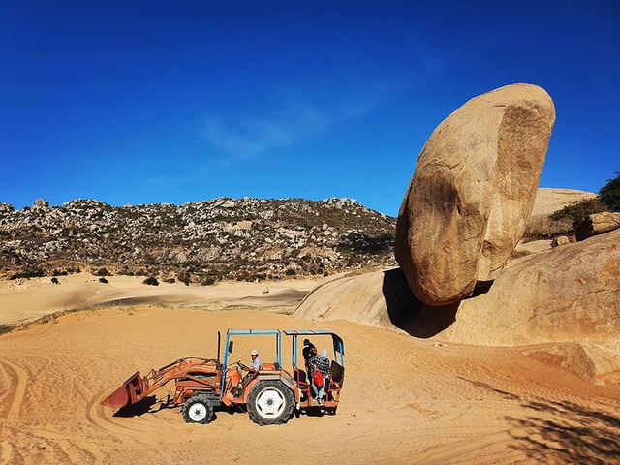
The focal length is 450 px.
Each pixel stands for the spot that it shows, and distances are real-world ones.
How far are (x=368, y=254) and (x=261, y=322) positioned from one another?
143 feet

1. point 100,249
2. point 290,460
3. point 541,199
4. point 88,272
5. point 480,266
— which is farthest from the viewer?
point 100,249

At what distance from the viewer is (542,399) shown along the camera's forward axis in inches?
423

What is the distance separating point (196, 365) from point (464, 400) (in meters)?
6.38

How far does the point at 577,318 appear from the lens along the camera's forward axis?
1484cm

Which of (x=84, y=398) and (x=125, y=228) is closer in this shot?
(x=84, y=398)

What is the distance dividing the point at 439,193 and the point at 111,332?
44.9 ft

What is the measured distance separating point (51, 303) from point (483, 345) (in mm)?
38926

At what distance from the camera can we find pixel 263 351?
15359 mm

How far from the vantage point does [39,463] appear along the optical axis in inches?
261

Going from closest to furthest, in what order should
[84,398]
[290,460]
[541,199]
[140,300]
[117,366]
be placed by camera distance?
[290,460] → [84,398] → [117,366] → [541,199] → [140,300]

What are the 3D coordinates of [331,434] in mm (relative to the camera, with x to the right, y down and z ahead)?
(414, 3840, 8508)

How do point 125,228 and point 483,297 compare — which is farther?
point 125,228

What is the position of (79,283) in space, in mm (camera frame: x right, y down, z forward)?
(-24177, 5344, 47031)

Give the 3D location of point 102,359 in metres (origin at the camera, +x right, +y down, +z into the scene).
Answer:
(-6.62, 4.06, 14.27)

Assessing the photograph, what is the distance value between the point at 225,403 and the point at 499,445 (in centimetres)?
513

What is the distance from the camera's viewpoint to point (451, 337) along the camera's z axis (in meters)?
17.1

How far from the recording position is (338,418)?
9531 mm

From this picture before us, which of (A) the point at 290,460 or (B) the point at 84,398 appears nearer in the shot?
(A) the point at 290,460

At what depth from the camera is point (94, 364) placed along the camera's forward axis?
13.7 m

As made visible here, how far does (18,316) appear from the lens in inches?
1404

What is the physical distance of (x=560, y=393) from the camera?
1130 cm

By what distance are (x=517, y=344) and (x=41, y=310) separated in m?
38.3
